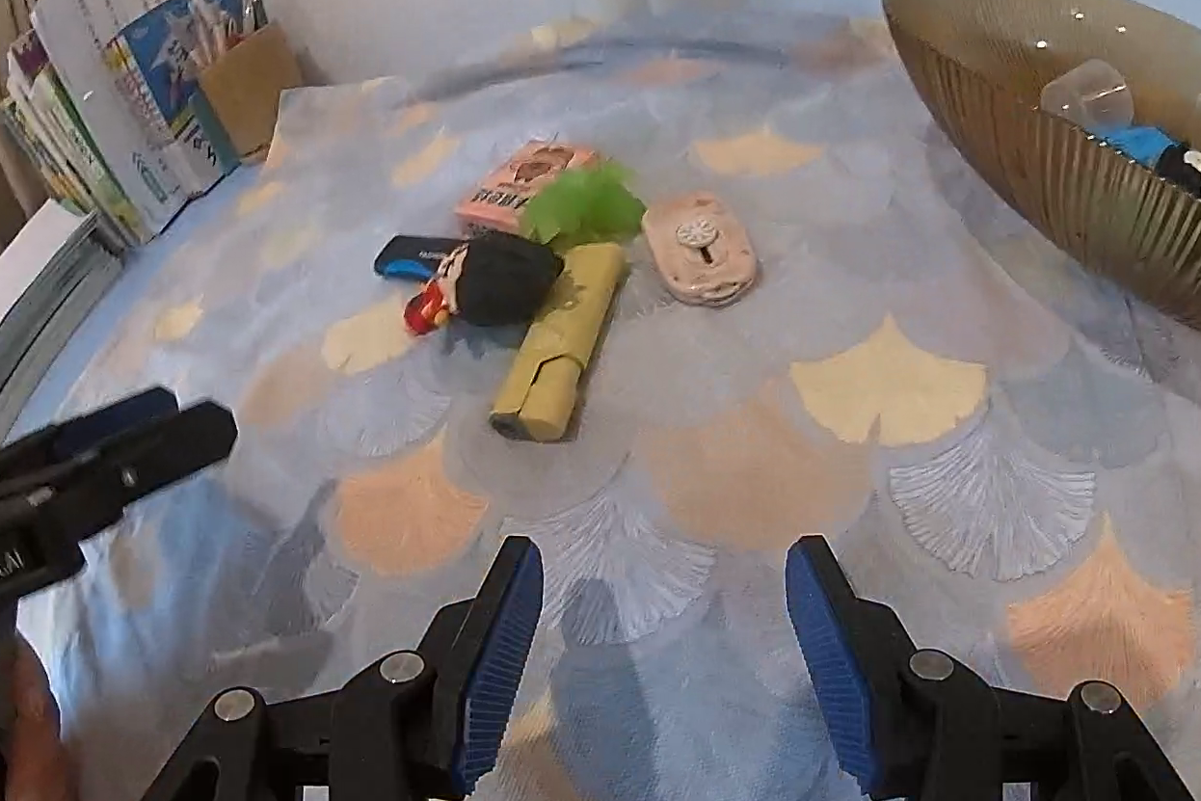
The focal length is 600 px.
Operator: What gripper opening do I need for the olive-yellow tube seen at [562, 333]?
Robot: 2.2 cm.
